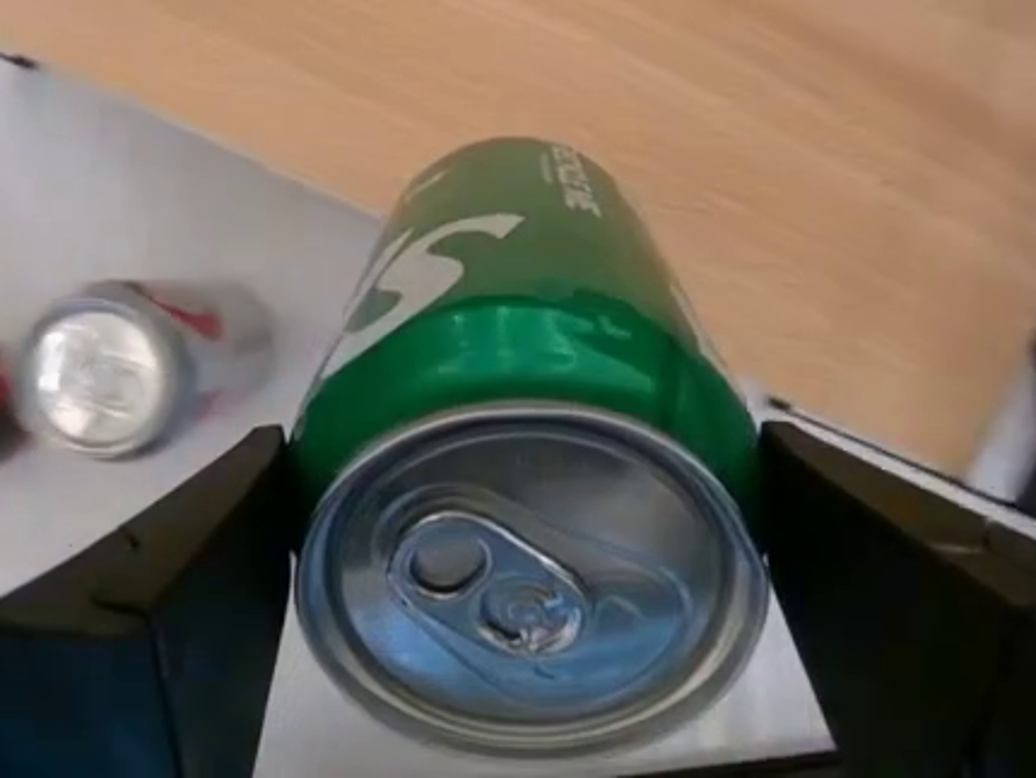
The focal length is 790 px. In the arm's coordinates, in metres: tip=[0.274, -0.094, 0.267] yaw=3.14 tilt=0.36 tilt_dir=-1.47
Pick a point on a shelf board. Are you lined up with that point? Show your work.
Shelf board: at (699, 107)
Where the gripper would land: (534, 479)
Error right in the image ≈ 0.056 m
Error up in the image ≈ 0.089 m
Image right, in the arm's axes = (cos(yaw), sin(yaw)) = (cos(3.14), sin(3.14)) = (-1.000, 0.002)
Image up, in the arm's axes = (-sin(yaw), cos(yaw)) = (-0.002, -1.000)
Move = error right * image right + error up * image up = 0.056 * (-1.000, 0.002) + 0.089 * (-0.002, -1.000) = (-0.056, -0.089) m
New position = tip + move = (0.274, -0.094) + (-0.056, -0.089) = (0.218, -0.183) m
Distance to move = sqrt((-0.056)^2 + (-0.089)^2) = 0.105 m
Lined up (within 0.02 m)? 0.105 >= 0.02, so no
